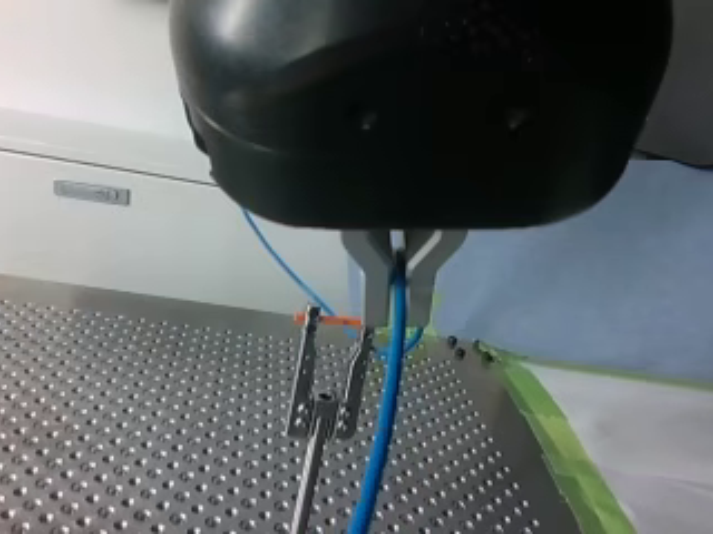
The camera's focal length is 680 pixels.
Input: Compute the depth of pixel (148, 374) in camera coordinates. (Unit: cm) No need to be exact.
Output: It's 54 cm away.
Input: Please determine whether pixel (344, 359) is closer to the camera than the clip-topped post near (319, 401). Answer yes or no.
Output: No.
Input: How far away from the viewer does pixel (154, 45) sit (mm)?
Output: Approximately 1269 mm.
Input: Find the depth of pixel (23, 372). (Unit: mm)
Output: About 501 mm.
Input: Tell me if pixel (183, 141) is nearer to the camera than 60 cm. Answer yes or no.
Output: No.
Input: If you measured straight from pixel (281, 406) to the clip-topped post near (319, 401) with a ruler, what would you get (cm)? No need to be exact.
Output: That's roughly 24 cm.
